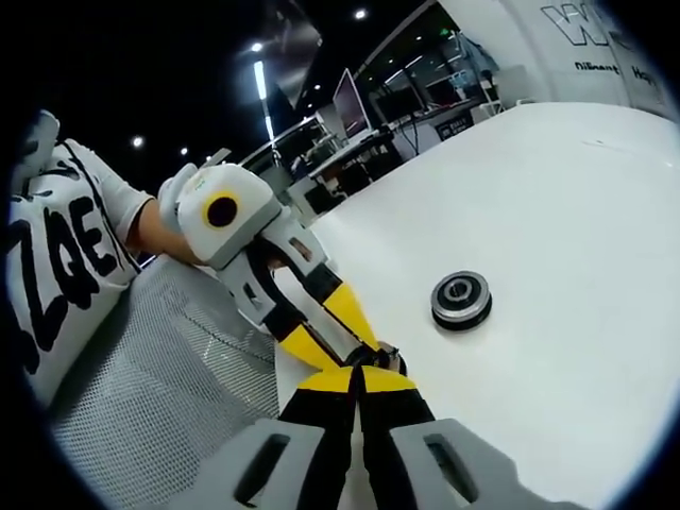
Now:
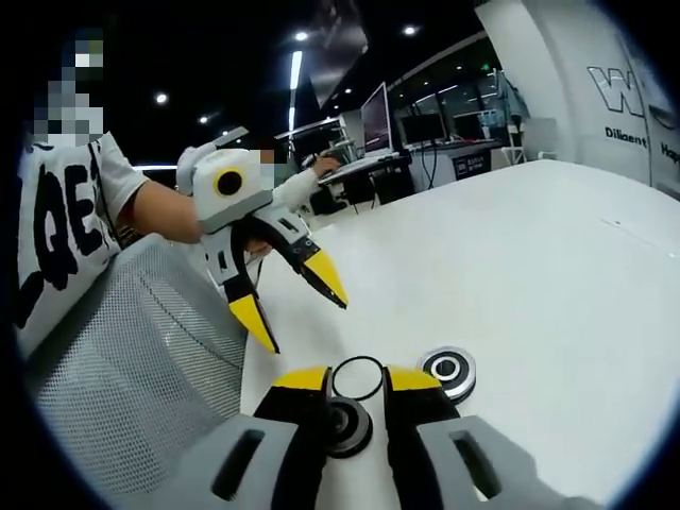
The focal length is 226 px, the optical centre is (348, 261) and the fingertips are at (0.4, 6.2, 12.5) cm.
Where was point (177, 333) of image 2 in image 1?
[206, 338]
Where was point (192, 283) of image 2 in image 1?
[212, 291]
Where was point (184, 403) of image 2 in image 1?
[221, 401]
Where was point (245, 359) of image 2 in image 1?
[276, 355]
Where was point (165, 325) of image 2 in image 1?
[192, 333]
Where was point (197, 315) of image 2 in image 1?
[221, 319]
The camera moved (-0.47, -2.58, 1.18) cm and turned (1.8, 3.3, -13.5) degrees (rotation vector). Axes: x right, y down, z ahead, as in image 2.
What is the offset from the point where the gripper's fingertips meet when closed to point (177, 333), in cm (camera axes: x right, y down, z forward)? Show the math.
In image 1: (206, 338)
Lens distortion: too large to triangulate
Depth by eye ≈ 18.0 cm
Right of the camera ≈ -18.1 cm
Down from the camera ≈ 7.7 cm
From the fingertips = (right, down, depth) - fingertips = (-18.1, 7.7, 18.0) - (0.4, 6.2, 12.5) = (-18.5, 1.5, 5.5) cm
If I closed now, would that point be between the fingertips? no
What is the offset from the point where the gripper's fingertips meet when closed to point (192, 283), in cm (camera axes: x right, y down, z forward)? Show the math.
In image 1: (212, 291)
Lens distortion: too large to triangulate
Depth by eye ≈ 24.4 cm
Right of the camera ≈ -20.4 cm
Down from the camera ≈ 2.9 cm
From the fingertips = (right, down, depth) - fingertips = (-20.4, 2.9, 24.4) - (0.4, 6.2, 12.5) = (-20.8, -3.3, 11.9) cm
If I closed now, would that point be between the fingertips? no
